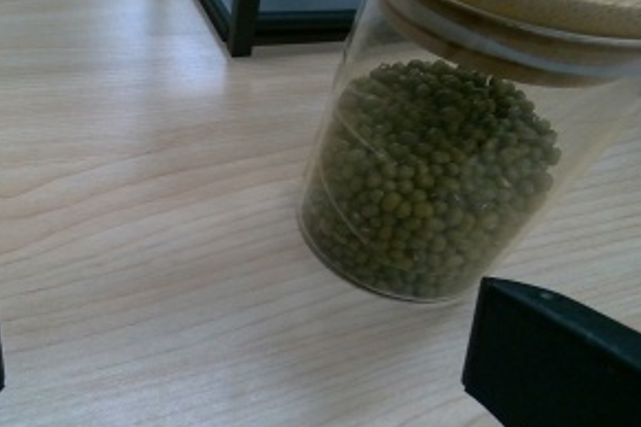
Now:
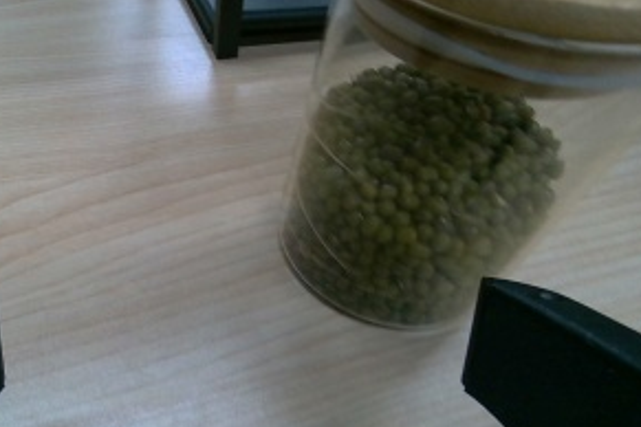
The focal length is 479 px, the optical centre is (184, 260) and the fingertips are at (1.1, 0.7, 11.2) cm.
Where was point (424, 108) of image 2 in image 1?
[436, 100]
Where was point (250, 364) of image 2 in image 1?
[275, 330]
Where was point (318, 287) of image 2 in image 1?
[336, 263]
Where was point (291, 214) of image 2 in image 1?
[313, 196]
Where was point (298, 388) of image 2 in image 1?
[321, 351]
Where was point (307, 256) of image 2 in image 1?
[328, 233]
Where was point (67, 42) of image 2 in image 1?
[87, 37]
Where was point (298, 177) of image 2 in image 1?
[322, 160]
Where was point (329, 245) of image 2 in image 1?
[350, 221]
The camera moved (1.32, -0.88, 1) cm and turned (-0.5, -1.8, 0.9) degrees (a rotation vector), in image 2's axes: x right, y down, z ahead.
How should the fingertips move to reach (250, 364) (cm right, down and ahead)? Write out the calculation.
Match in image 1: (275, 330)
Lens distortion: small
Corrected for the turn = (275, 330) rotated by (0.5, 1.8, -0.9) degrees = (292, 325)
Parallax in x = 292 - 250 = 42 px
Pixels from centre = 292 - 184 = 108 px
Depth = (focal length × move right - pixels from centre × move ahead) / parallax = (479 × 1.32 - 108 × 1) / 42 = (632.28 - 108) / 42 = 524.28 / 42 = 12.5 cm
Right of the camera = (x - centre x) × depth / focal length = (250 - 184) × 12.5 / 479 = 1.7 cm
Down from the camera = (y - centre y) × depth / focal length = (364 - 260) × 12.5 / 479 = 2.7 cm
From the fingertips = (right, down, depth) - fingertips = (1.7, 2.7, 12.5) - (1.1, 0.7, 11.2) = (0.6, 2.0, 1.3) cm
Would the fingertips close on that exact spot? no
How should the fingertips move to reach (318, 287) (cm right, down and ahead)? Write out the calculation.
Match in image 1: (336, 263)
Lens distortion: small
Corrected for the turn = (336, 263) rotated by (0.5, 1.8, -0.9) degrees = (353, 256)
Parallax in x = 353 - 318 = 35 px
Pixels from centre = 353 - 184 = 169 px
Depth = (focal length × move right - pixels from centre × move ahead) / parallax = (479 × 1.32 - 169 × 1) / 35 = (632.28 - 169) / 35 = 463.28 / 35 = 13.2 cm
Right of the camera = (x - centre x) × depth / focal length = (318 - 184) × 13.2 / 479 = 3.7 cm
Down from the camera = (y - centre y) × depth / focal length = (287 - 260) × 13.2 / 479 = 0.7 cm
From the fingertips = (right, down, depth) - fingertips = (3.7, 0.7, 13.2) - (1.1, 0.7, 11.2) = (2.6, 0.0, 2.0) cm
Would the fingertips close on that exact spot? no
